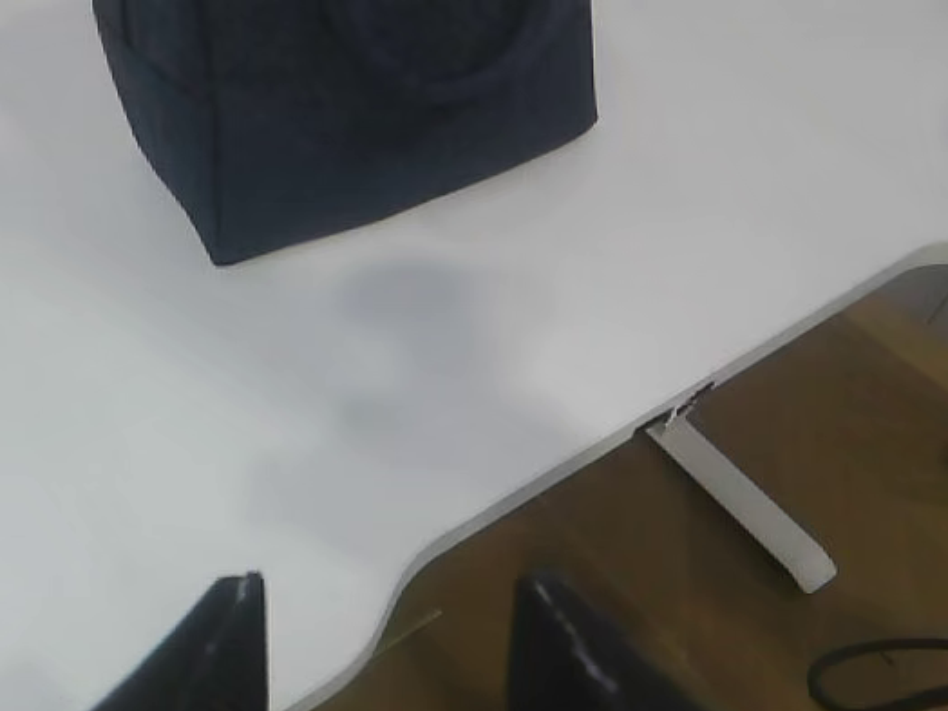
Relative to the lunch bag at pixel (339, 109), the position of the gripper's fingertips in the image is lower.
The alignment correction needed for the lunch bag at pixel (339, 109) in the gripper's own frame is 0.018 metres to the left and 0.058 metres up.
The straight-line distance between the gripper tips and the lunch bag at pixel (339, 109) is 0.286 metres.
